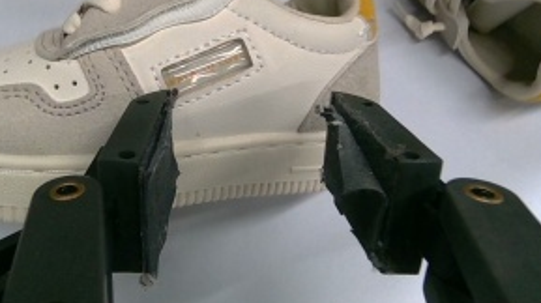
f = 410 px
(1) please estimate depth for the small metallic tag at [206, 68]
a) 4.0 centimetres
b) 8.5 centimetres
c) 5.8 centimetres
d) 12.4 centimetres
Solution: d
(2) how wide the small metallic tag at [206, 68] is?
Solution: 1.0 centimetres
